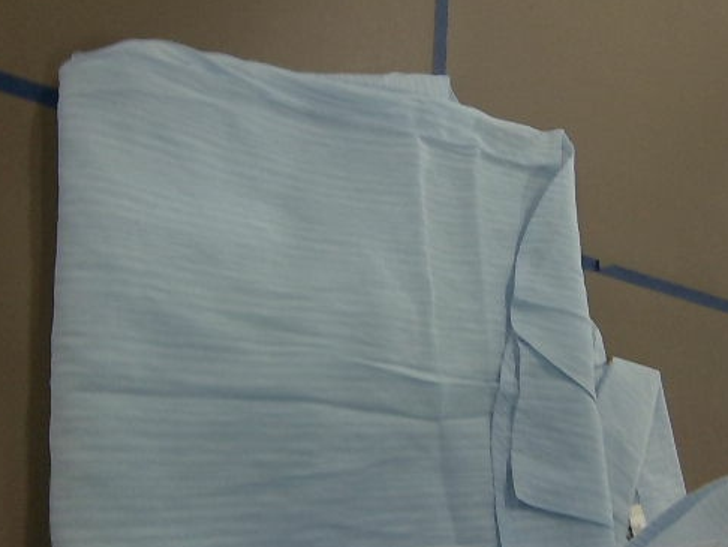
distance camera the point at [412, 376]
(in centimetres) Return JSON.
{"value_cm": 37.1}
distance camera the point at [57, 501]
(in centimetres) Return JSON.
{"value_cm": 28.5}
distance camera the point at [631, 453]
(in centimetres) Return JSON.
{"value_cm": 42.6}
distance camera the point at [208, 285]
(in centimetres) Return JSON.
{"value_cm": 33.5}
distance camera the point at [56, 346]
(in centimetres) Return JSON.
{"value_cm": 30.2}
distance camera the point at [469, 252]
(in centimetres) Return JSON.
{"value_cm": 41.0}
